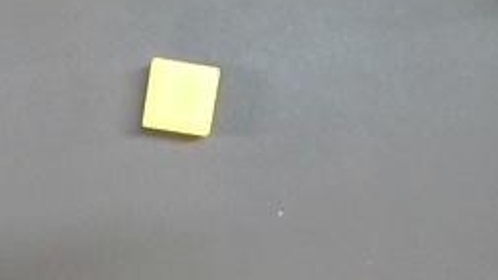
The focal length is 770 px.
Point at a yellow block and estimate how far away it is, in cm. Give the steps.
Pixel: (181, 88)
Endpoints: (175, 132), (186, 62)
Apparent size = sqrt((186 - 175)**2 + (132 - 62)**2) = 71 px
Actual size ~ 5.0 cm
Depth = focal length * actual size / apparent size = 770 * 5.0 / 71 = 54.2 cm
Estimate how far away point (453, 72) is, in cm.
58.8
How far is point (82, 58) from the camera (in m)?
0.589
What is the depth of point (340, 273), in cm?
61.2
